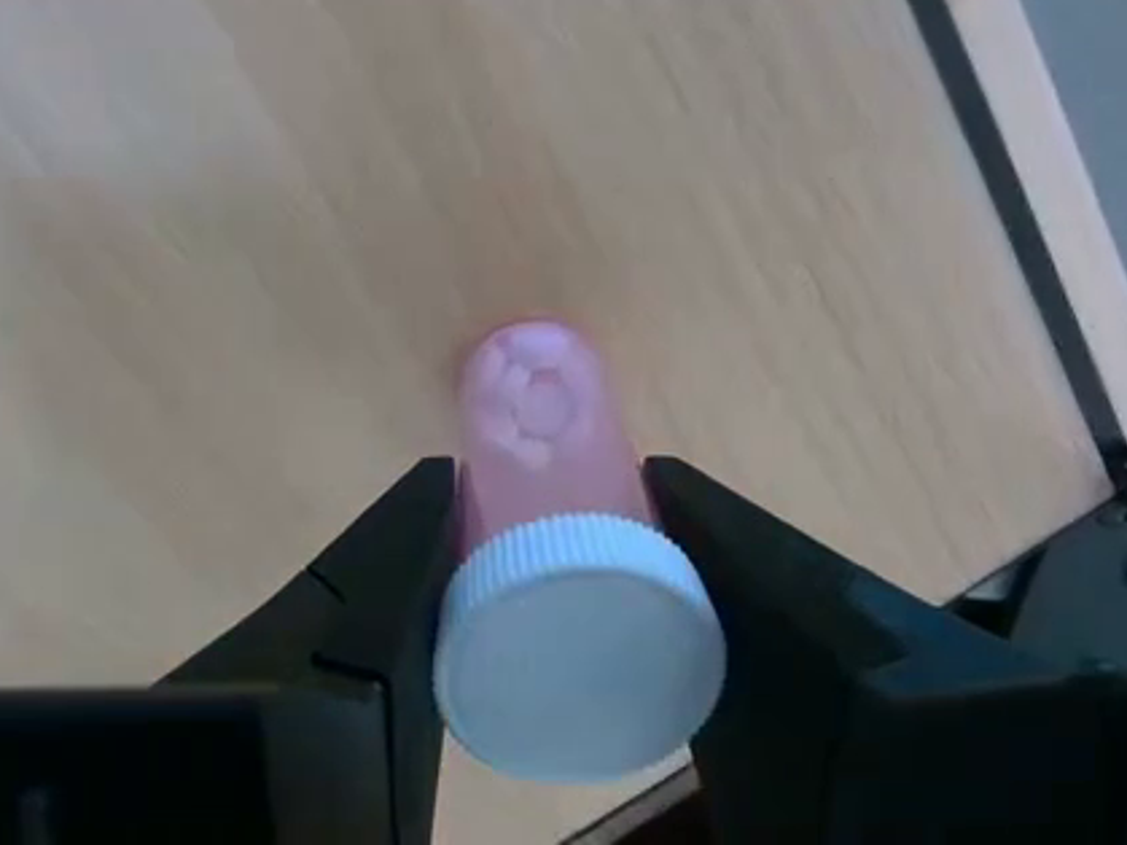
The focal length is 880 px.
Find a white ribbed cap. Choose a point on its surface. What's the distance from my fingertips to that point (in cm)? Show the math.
Where the fingertips would meet: at (572, 508), depth ≈ 10.9 cm
White ribbed cap: at (579, 660), depth ≈ 7.1 cm
Ahead = object depth - fingertip depth = 7.1 - 10.9 = -3.8 cm
Right of the fingertips ≈ -0.3 cm
Down from the fingertips ≈ 0.6 cm
Total distance = √(ahead² + right² + down²) = √((-3.8)² + (-0.3)² + 0.6²) = 3.9 cm
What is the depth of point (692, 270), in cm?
13.6
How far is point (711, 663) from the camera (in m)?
0.073
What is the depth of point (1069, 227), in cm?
19.2
